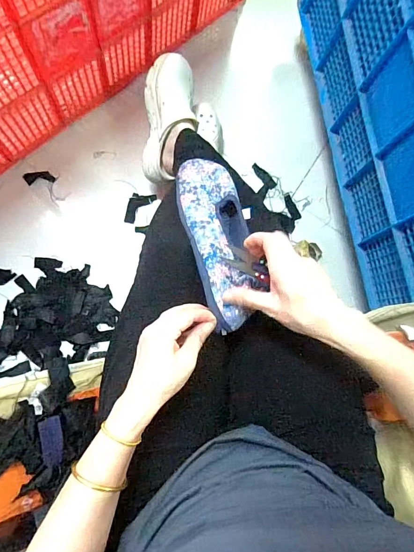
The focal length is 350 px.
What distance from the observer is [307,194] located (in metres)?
0.948

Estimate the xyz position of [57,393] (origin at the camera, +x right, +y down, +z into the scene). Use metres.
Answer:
(-0.194, 0.153, 0.447)

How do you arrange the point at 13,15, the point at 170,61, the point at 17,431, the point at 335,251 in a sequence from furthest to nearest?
the point at 335,251, the point at 170,61, the point at 13,15, the point at 17,431

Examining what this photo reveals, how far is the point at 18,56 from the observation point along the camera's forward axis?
664 mm

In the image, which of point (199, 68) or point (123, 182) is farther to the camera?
point (199, 68)

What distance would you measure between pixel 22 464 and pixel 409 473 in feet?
1.641

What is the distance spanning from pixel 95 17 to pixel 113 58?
0.417 feet

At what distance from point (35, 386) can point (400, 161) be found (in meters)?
0.701

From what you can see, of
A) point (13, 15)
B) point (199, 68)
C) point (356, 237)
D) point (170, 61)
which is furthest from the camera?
point (199, 68)

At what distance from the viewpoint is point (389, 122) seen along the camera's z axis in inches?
26.31

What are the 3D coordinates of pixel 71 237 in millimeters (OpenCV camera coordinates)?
(-328, -92, 847)

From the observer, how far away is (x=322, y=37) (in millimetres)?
870

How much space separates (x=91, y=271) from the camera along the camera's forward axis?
828mm

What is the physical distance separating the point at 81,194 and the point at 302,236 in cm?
57.1

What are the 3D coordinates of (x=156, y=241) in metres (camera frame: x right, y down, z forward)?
(-0.078, -0.053, 0.542)

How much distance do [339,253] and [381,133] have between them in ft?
1.017

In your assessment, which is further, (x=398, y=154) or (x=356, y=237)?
(x=356, y=237)

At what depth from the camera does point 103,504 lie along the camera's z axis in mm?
340

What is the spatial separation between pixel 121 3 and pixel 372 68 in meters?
0.522

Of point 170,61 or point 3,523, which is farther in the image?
point 170,61

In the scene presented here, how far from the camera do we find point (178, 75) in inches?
29.97

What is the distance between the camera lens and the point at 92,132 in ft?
2.949

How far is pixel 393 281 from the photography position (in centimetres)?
73.5
